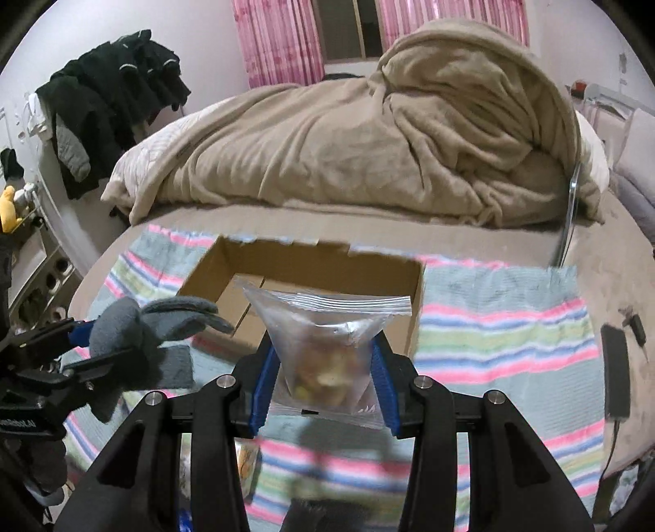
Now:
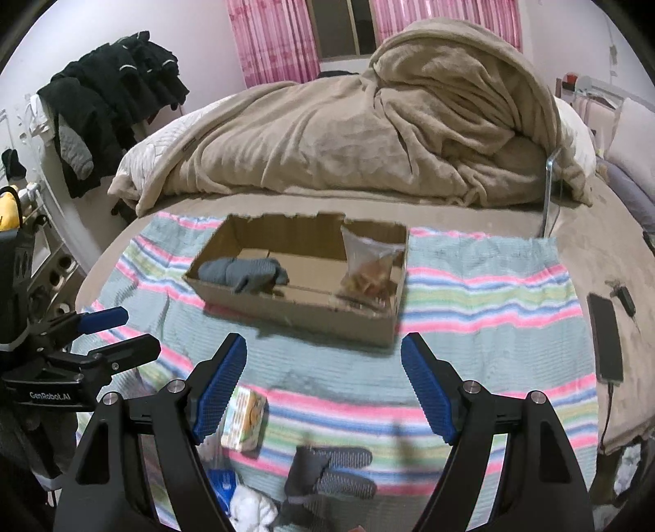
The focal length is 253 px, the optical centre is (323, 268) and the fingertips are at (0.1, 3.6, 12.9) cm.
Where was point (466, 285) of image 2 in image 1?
[481, 324]
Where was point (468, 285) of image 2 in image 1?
[484, 324]
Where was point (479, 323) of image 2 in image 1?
[495, 371]
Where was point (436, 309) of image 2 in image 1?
[449, 356]
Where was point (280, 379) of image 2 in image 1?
[275, 430]
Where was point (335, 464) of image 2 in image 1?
[331, 518]
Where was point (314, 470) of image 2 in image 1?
[310, 524]
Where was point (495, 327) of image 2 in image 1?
[512, 376]
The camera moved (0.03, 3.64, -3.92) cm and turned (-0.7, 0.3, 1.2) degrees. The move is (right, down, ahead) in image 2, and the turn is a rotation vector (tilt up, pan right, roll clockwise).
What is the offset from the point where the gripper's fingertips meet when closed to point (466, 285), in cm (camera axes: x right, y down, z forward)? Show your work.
In image 1: (481, 324)
Lens distortion: too large to triangulate
Depth by eye ≈ 29.3 cm
Right of the camera ≈ 18.7 cm
Down from the camera ≈ 2.2 cm
Offset = (right, down, depth) - fingertips = (18.7, 2.2, 29.3) - (0.1, 3.6, 12.9) = (18.6, -1.4, 16.4) cm
If I closed now, would that point be between the fingertips? no
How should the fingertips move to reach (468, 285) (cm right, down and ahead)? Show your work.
In image 1: (484, 324)
Lens distortion: too large to triangulate
Depth by eye ≈ 29.2 cm
Right of the camera ≈ 19.0 cm
Down from the camera ≈ 2.3 cm
Offset = (right, down, depth) - fingertips = (19.0, 2.3, 29.2) - (0.1, 3.6, 12.9) = (18.9, -1.3, 16.3) cm
If I closed now, would that point be between the fingertips? no
